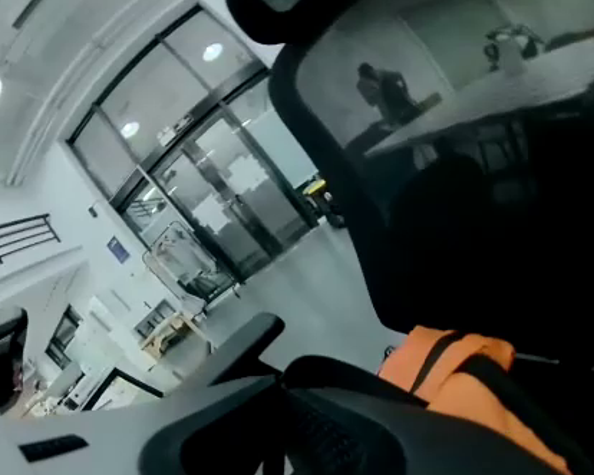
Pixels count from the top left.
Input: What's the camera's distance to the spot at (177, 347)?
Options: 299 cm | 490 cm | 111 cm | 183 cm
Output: 299 cm
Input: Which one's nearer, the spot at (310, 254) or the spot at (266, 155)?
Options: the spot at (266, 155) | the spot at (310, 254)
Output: the spot at (310, 254)
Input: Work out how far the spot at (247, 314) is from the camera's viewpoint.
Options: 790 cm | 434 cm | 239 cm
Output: 239 cm
